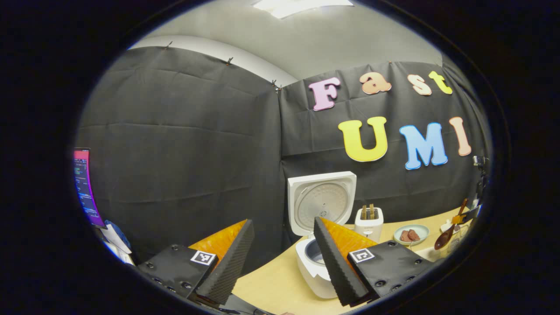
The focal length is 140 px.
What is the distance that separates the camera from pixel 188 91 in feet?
2.028

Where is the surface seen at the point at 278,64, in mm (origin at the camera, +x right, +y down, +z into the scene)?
(-55, -2340, 2396)

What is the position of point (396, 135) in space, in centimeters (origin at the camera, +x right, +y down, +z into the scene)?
(73.6, -17.3, 65.1)

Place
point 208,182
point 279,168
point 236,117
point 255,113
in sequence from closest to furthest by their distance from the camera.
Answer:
1. point 208,182
2. point 236,117
3. point 255,113
4. point 279,168

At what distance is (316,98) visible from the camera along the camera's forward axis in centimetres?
108.8

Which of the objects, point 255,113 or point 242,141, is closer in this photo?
point 242,141

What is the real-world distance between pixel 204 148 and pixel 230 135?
0.218m

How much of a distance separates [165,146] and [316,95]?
1.208 metres

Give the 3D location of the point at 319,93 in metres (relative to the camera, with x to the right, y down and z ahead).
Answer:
(0.343, -0.653, 1.070)

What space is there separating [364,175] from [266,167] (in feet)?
2.386

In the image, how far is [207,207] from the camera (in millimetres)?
671

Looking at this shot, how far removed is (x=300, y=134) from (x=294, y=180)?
2.610 ft

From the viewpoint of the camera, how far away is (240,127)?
95.0 centimetres

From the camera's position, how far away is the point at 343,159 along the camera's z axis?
0.887m

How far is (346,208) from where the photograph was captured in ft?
1.543

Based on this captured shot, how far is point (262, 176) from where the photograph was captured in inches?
41.26

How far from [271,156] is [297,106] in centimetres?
58.4

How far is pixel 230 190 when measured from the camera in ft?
2.679

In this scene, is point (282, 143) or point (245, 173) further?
point (282, 143)

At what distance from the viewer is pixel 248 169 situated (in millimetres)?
962

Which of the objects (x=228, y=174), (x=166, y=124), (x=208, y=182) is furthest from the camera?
(x=228, y=174)

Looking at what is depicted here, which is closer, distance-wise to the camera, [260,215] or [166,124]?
[166,124]

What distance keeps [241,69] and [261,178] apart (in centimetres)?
112.4
